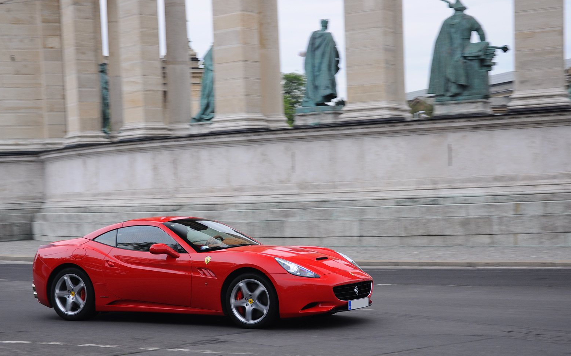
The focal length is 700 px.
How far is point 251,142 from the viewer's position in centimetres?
2155

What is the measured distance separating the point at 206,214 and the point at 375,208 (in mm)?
5580

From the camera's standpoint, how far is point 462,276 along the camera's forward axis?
13.0 meters

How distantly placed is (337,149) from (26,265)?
905cm

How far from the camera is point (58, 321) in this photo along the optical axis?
9.37m

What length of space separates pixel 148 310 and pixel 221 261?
1.25m

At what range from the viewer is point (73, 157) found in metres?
26.5

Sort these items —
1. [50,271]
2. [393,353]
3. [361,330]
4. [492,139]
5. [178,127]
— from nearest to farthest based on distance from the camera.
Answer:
[393,353], [361,330], [50,271], [492,139], [178,127]

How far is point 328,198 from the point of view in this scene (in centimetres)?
2011

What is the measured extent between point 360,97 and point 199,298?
13.1 m

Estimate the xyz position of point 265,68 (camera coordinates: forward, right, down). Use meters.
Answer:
(24.10, -0.69, -3.77)

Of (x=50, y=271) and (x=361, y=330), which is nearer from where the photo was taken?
(x=361, y=330)

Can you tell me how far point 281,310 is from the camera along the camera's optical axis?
782 centimetres

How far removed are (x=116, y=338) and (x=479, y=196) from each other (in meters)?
12.6

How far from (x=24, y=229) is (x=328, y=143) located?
1397 cm

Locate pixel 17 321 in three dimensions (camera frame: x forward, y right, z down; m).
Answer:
(9.46, -3.61, 1.93)

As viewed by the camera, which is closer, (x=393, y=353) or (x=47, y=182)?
(x=393, y=353)

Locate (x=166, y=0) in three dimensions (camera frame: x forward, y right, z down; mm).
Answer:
(27166, -4598, -6869)

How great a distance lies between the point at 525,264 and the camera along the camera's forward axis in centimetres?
1417

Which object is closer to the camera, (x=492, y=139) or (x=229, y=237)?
(x=229, y=237)

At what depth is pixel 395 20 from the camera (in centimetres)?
2102

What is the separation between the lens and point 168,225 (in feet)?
29.5

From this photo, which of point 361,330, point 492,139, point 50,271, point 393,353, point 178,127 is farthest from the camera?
point 178,127
